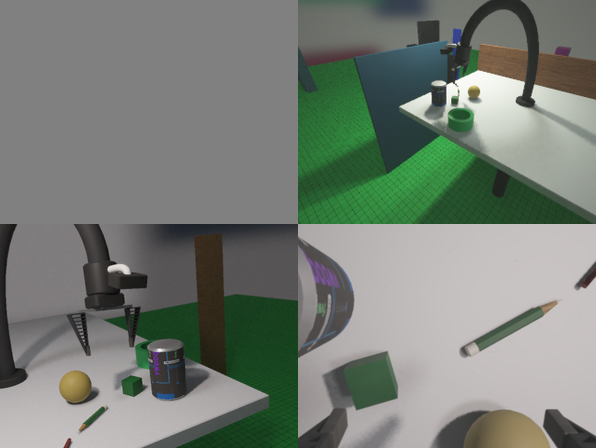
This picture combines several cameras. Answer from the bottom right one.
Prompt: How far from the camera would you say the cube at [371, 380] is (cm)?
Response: 19.8

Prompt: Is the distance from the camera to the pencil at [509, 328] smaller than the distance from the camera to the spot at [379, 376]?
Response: no

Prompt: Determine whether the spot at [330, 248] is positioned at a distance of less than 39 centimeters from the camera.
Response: yes

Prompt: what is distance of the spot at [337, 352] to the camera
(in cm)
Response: 22.2

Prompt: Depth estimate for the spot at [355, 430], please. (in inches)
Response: 9.2

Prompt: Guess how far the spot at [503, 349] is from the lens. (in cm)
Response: 24.6

